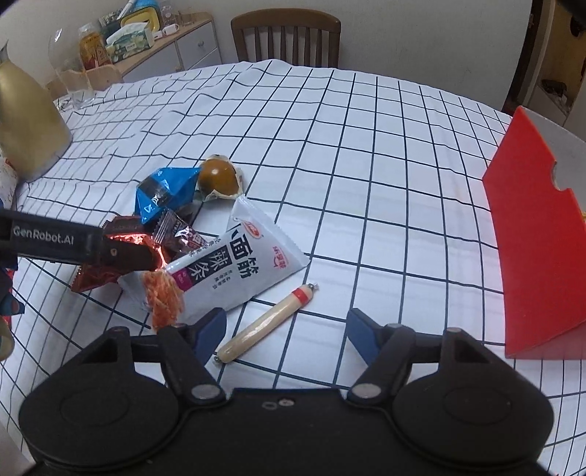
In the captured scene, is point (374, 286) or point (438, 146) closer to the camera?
point (374, 286)

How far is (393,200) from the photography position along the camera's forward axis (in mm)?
237

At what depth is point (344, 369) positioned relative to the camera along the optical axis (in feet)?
0.548

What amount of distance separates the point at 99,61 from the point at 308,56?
2.397 ft

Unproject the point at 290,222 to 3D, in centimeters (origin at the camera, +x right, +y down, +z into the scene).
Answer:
(0.2, -2.3, 23.1)

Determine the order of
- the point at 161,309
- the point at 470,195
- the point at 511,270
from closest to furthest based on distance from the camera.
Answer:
the point at 161,309, the point at 511,270, the point at 470,195

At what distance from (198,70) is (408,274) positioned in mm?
521

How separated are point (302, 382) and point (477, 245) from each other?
19.2 centimetres

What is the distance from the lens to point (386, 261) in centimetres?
20.6

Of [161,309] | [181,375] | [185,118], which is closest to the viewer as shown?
[181,375]

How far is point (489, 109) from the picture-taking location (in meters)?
0.336

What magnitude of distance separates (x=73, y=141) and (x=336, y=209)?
0.506m

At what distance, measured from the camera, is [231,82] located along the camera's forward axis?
369mm

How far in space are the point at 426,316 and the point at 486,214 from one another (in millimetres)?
139

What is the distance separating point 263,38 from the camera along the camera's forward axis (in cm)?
84.0

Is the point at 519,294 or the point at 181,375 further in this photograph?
the point at 519,294

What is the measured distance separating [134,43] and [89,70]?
0.173m

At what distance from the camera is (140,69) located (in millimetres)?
539

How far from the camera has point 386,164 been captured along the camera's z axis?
10.34 inches

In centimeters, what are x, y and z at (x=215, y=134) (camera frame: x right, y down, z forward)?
(-8.9, -14.3, 31.0)

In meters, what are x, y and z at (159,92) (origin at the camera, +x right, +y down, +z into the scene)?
(-0.241, -0.294, 0.407)

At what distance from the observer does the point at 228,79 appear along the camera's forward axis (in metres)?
0.373

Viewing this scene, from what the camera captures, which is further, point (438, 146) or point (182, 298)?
point (438, 146)
